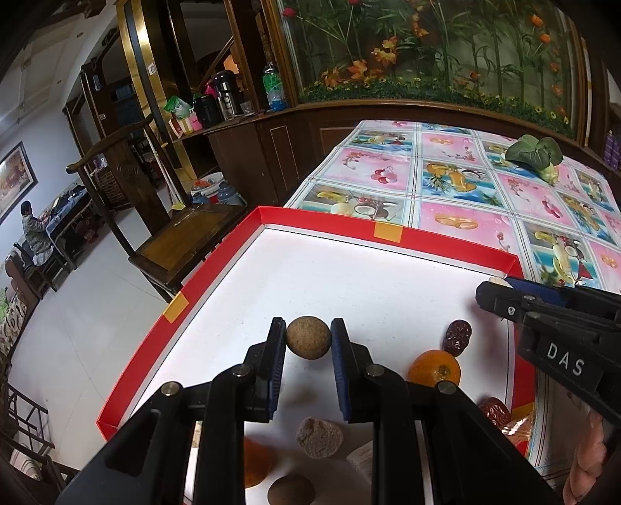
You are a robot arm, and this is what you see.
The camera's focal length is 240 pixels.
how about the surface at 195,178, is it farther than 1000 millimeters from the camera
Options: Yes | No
Yes
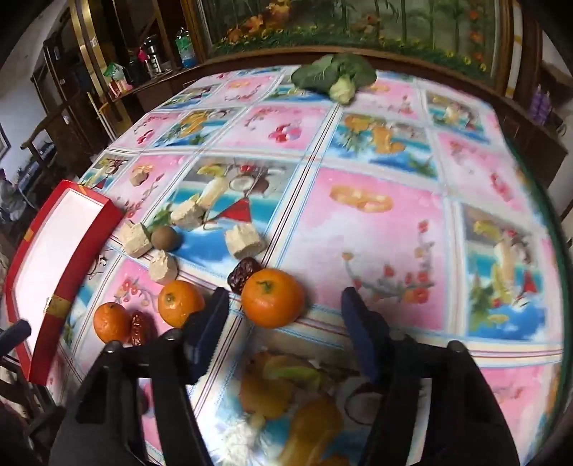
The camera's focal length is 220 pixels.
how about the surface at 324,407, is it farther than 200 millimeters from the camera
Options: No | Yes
No
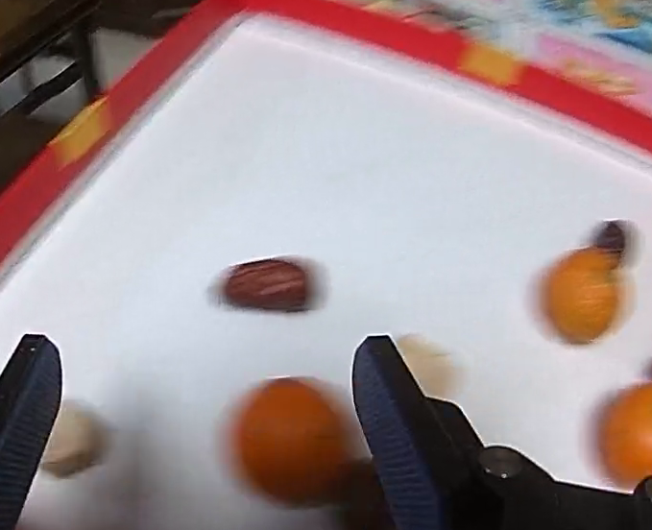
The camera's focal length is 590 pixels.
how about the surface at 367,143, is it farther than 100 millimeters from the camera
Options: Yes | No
Yes
